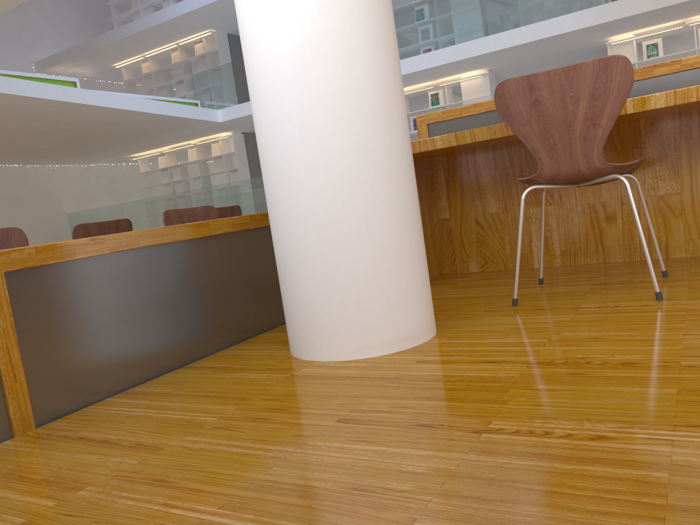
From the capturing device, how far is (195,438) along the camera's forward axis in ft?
3.80

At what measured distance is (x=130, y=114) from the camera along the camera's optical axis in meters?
9.59

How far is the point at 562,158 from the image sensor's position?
1.81 m

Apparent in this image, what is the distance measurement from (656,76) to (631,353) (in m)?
1.52

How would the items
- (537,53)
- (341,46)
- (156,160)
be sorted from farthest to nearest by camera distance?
(156,160) → (537,53) → (341,46)

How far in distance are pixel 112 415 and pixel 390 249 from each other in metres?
0.77

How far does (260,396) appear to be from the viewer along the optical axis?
4.49ft

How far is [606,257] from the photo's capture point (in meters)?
2.50

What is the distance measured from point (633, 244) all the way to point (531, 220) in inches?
16.4

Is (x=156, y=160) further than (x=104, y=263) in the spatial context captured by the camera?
Yes

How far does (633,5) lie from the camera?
7366 millimetres

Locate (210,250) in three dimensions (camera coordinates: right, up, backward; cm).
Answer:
(-44, 4, -192)

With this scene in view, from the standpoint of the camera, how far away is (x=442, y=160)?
279cm

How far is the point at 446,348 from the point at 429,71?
8126 millimetres

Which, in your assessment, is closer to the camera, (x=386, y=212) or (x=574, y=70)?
(x=386, y=212)

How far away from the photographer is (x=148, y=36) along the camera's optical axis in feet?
38.8

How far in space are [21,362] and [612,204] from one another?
2.16m

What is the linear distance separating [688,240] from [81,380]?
2182 millimetres

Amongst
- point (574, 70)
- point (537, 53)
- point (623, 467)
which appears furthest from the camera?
point (537, 53)

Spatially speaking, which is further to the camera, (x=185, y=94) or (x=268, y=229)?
(x=185, y=94)

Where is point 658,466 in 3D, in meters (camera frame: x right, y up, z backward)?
(0.41, -0.27, -0.80)

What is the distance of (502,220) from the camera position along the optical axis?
8.84ft

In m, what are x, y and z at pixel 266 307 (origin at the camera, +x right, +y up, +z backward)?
(-0.29, -0.16, -2.13)
